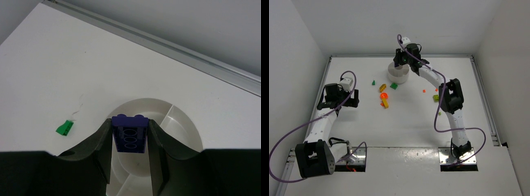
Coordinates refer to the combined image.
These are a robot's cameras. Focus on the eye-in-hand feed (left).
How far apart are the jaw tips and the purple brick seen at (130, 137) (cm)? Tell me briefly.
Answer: 1.2 cm in a straight line.
